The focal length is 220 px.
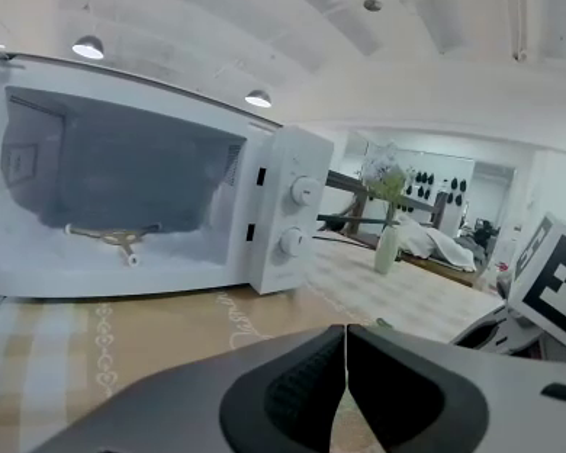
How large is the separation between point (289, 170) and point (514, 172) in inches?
192.84

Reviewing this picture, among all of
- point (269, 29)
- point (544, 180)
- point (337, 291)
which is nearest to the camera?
point (337, 291)

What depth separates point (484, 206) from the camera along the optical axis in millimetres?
3181

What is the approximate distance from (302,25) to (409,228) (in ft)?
12.320

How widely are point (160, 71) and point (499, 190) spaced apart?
7643 millimetres

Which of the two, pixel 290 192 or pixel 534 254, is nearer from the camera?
pixel 534 254

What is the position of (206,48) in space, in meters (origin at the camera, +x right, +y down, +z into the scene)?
(-1.689, -3.423, 3.695)

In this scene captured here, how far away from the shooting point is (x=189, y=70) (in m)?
4.539

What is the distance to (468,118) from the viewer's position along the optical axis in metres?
2.064

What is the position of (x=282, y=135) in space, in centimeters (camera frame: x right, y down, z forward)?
(-0.4, -12.0, 28.4)

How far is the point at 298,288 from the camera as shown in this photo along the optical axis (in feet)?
1.283

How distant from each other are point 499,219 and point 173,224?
4.992 metres

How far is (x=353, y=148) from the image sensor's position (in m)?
4.543

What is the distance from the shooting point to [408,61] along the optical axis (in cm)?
258.7

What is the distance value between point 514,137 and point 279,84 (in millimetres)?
4764

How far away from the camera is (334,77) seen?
365.9 cm

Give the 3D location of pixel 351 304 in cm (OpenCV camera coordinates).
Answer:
(11.5, 13.7, 35.7)

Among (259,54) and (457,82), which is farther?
(259,54)

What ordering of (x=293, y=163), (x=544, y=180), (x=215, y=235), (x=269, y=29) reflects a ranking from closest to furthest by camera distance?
(x=293, y=163)
(x=215, y=235)
(x=544, y=180)
(x=269, y=29)

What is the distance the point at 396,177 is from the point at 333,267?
0.265m

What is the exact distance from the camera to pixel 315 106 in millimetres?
4054

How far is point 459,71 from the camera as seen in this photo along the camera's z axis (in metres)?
2.041

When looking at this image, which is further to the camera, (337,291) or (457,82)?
(457,82)
